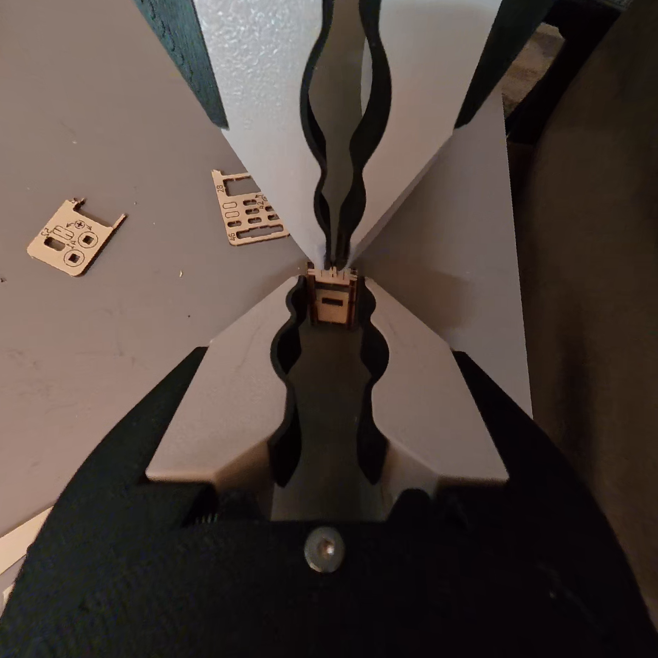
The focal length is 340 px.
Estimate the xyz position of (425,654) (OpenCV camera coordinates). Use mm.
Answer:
(12, 39, 42)

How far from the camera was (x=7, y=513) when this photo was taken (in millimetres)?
119

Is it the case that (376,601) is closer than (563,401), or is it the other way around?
(376,601)

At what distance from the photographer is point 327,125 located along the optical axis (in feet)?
0.565

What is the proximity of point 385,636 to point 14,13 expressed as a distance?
260 mm

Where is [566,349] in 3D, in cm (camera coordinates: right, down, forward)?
(11.8, 0.9, 16.9)

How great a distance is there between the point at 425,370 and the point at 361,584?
5.1 cm

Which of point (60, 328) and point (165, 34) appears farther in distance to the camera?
point (60, 328)

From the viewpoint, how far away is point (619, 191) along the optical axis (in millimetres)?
163

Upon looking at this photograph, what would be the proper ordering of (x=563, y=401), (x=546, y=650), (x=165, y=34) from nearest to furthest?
1. (x=546, y=650)
2. (x=165, y=34)
3. (x=563, y=401)

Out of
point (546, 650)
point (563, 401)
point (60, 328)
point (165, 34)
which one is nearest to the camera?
point (546, 650)

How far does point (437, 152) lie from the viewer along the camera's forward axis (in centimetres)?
9.1

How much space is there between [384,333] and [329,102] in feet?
0.468

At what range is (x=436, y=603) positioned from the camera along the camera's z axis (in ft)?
0.152

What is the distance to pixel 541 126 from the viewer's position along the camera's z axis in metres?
0.317

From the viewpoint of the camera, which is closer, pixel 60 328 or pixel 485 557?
pixel 485 557

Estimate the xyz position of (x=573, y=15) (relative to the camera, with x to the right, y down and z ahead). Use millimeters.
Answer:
(154, -198, 207)

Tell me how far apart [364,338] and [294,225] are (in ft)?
0.140

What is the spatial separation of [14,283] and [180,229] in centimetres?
6.4

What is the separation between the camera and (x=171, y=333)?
140 millimetres

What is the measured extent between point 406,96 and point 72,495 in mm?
107

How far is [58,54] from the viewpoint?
152 millimetres

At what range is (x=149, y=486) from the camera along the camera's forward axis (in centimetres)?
6.3
